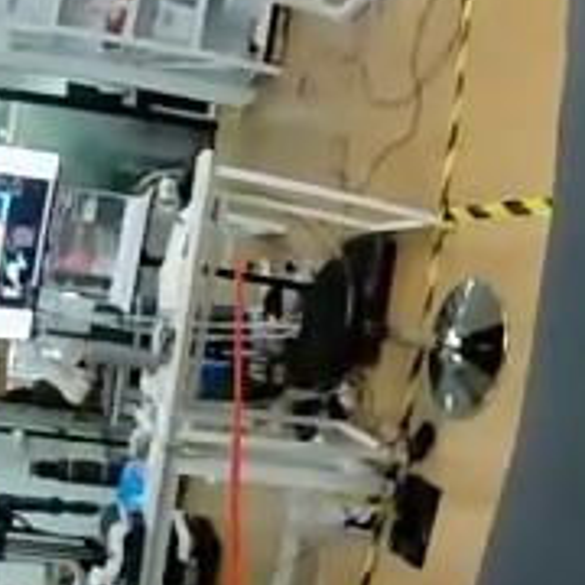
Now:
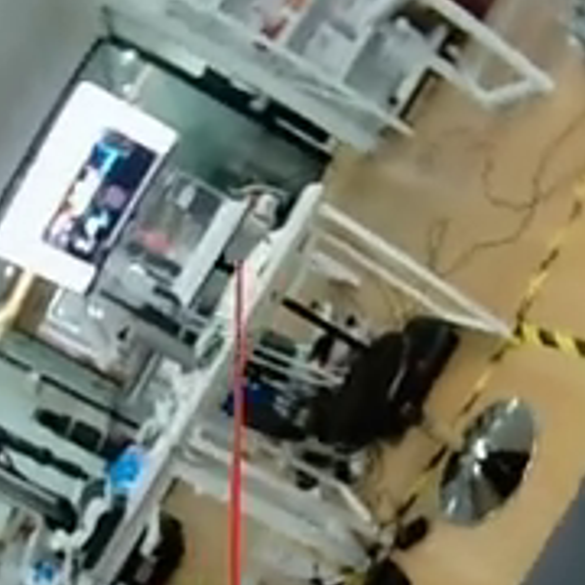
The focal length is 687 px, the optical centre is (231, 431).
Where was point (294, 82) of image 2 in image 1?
[154, 66]
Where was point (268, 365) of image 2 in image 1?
[227, 338]
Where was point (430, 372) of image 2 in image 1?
[380, 285]
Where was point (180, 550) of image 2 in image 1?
[216, 544]
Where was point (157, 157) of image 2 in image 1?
[49, 184]
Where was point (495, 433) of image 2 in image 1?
[463, 319]
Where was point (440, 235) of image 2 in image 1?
[343, 155]
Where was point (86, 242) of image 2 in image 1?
[13, 289]
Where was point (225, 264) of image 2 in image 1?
[150, 259]
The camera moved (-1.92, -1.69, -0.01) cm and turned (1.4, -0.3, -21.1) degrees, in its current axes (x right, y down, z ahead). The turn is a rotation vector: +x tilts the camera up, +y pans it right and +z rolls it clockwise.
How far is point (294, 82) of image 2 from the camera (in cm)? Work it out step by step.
In image 1: (154, 66)
Lens distortion: too large to triangulate
Depth ≈ 422.3 cm
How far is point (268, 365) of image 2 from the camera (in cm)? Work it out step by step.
In image 1: (227, 338)
Lens distortion: small
With the camera's turn undone = (227, 338) rotated by (-1.4, 0.3, 21.1) degrees = (261, 360)
Parallax in x = 261 - 268 = -7 px, too small to triangulate
Depth ≈ 293.9 cm
